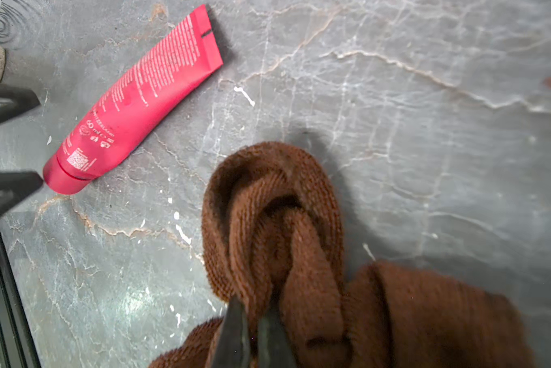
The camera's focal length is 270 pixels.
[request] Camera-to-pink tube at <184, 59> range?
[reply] 13.9 cm
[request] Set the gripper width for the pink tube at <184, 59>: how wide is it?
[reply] 3.2 cm
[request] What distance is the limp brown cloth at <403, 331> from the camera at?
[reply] 6.7 cm
